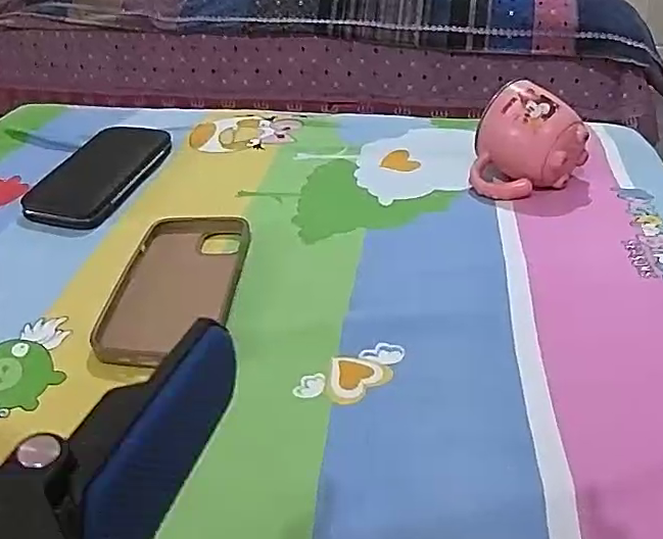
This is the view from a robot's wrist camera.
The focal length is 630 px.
- sensor-to-spot at (315, 34) distance (inches): 47.2
- which farther the spot at (47, 61) or the spot at (425, 65): spot at (47, 61)
- closest between the spot at (310, 321) and the spot at (410, 233): spot at (310, 321)
- depth to the spot at (289, 336) (inches): 13.9
- distance from camera to the spot at (403, 275) (inches): 15.6
